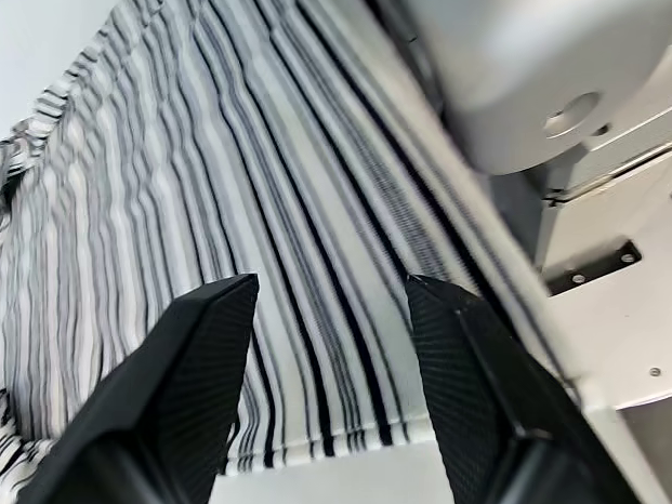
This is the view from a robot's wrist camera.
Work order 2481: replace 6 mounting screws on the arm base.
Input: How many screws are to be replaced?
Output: 6 screws
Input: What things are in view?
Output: Striped fabric, black gripper fingers, white surface, pale machine parts
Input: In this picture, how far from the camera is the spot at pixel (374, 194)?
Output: 135 millimeters
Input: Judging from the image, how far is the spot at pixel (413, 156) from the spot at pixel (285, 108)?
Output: 81 millimeters
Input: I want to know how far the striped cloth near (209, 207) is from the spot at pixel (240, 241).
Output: 40 millimeters
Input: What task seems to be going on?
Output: A gripper seems to be handling or about to grasp a piece of fabric laid on a white surface.
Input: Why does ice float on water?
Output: Ice is less dense than liquid water because water expands as it freezes.
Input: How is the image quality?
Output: The image is bright but somewhat soft, with blur in places and washed-out white areas.
